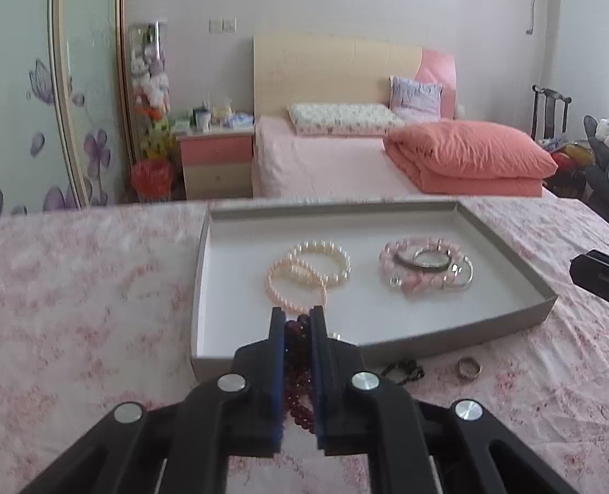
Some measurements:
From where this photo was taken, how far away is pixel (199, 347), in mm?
224 mm
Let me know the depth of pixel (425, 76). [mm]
2068 mm
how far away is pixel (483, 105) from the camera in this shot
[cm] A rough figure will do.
235 cm
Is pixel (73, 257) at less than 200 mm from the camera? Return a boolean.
False
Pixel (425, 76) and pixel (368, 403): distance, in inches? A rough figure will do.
99 in
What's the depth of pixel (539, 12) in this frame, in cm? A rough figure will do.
190 cm
